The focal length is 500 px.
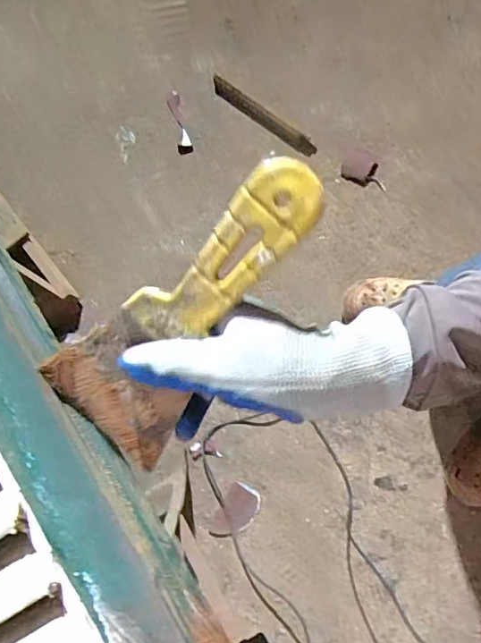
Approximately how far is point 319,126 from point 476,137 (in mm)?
378

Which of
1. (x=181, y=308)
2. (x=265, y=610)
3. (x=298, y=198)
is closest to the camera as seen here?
(x=298, y=198)

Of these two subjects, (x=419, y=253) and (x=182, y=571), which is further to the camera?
(x=419, y=253)

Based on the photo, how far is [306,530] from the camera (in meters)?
1.104

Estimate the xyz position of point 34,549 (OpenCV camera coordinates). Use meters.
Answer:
(-0.128, 0.141, 0.297)

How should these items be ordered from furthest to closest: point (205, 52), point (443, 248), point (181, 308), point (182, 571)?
point (205, 52)
point (443, 248)
point (182, 571)
point (181, 308)

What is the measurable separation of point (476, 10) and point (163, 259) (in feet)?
3.474

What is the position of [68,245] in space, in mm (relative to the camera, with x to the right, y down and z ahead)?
(-422, -185, 1219)

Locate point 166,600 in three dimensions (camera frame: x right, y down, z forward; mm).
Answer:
(-44, 165, 286)

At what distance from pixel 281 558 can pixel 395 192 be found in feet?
2.934

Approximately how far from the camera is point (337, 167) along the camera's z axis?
124.8 centimetres

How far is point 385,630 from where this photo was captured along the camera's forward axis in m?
1.051

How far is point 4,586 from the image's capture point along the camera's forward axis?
0.294 m

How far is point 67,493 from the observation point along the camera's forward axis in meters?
0.298

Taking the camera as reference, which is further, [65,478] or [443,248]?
[443,248]

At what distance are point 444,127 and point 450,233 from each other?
0.292 metres

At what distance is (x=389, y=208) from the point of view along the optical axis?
1.238m

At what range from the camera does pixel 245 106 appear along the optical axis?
48.61 inches

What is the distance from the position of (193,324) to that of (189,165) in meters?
1.100

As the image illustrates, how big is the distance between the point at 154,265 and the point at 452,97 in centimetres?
89.4

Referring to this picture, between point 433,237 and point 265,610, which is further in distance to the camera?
point 433,237

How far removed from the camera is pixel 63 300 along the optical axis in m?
1.155

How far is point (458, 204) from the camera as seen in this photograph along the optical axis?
1.219 m
